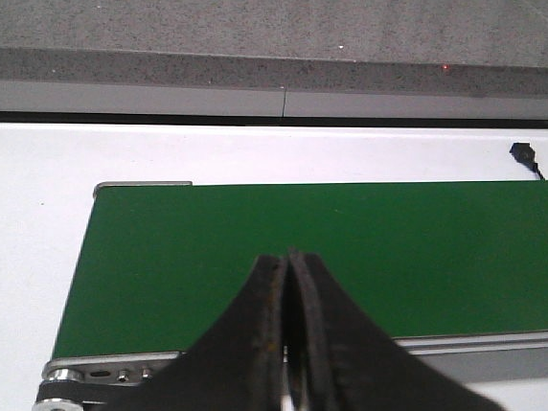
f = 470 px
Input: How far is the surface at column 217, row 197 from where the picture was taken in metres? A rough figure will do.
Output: 0.40 m
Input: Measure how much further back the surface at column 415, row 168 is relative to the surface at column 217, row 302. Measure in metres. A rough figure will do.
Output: 0.22 m
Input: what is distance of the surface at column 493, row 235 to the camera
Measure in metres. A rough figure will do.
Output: 0.39 m
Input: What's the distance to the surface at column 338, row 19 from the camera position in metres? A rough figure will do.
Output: 0.60 m
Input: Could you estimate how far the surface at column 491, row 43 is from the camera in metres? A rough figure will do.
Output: 0.58 m
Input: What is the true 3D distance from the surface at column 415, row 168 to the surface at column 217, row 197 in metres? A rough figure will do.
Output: 0.26 m
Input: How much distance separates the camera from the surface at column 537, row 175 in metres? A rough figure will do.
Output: 0.55 m
